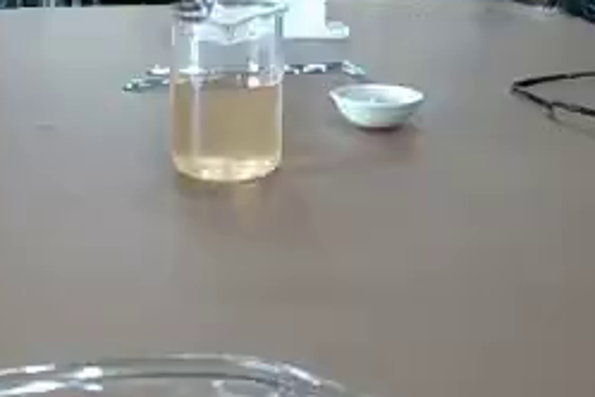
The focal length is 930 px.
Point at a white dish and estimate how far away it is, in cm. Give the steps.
Location: (373, 106)
Edges: (340, 107), (416, 107)
Span in the image = 416 - 340 = 76 px
Actual span: about 5.5 cm
Depth = focal length * actual span / span in the image = 930 * 5.5 / 76 = 67.3 cm
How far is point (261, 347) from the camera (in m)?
0.353
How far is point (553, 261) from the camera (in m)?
0.434
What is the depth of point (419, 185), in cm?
55.7
